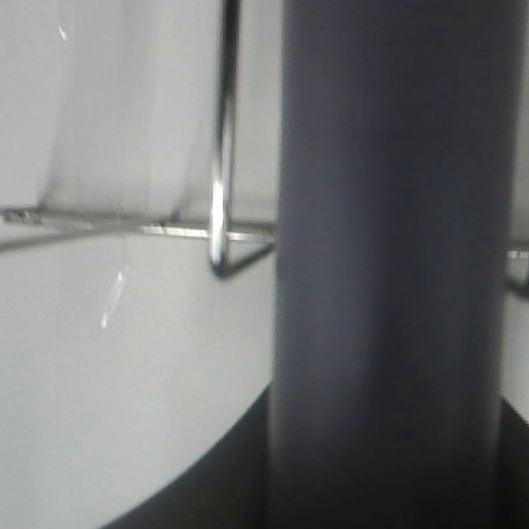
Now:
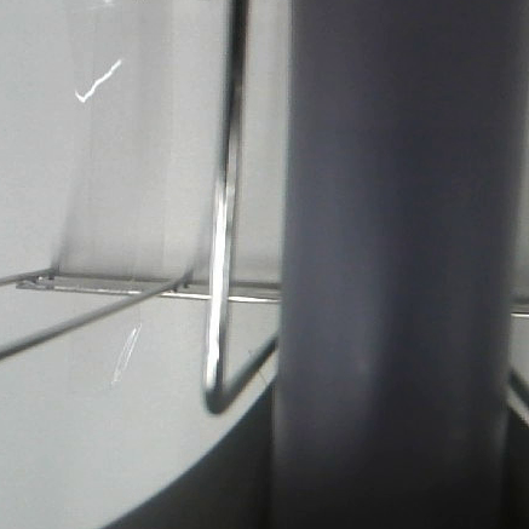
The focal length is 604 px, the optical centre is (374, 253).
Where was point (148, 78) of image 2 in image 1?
[133, 15]
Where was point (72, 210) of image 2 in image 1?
[57, 148]
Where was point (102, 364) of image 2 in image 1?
[88, 305]
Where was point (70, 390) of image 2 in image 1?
[56, 331]
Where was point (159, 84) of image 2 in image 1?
[144, 21]
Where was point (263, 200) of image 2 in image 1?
[249, 140]
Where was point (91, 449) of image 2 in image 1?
[78, 390]
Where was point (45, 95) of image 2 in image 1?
[29, 31]
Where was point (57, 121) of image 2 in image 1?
[41, 58]
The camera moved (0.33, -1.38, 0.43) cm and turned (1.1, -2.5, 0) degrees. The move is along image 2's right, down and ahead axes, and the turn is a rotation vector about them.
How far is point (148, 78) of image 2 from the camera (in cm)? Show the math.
Match in image 1: (133, 15)
Lens distortion: small
Corrected for the turn = (133, 15) rotated by (-1.1, 2.5, 0) degrees = (165, 32)
Disparity in y = 32 − 78 = -46 px
Pixels from centre = 32 − 253 = -221 px
Depth = (focal length × move down − pixels from centre × move ahead) / disparity = (604 × (-1.38) − (-221) × 0.43) / (-46) = (-833.52 − (-95.03)) / (-46) = -738.49 / (-46) = 16.1 cm
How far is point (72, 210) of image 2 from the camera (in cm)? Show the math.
Match in image 1: (57, 148)
Lens distortion: small
Corrected for the turn = (57, 148) rotated by (-1.1, 2.5, 0) degrees = (91, 162)
Disparity in y = 162 − 210 = -48 px
Pixels from centre = 162 − 253 = -91 px
Depth = (focal length × move down − pixels from centre × move ahead) / disparity = (604 × (-1.38) − (-91) × 0.43) / (-48) = (-833.52 − (-39.13)) / (-48) = -794.39 / (-48) = 16.5 cm
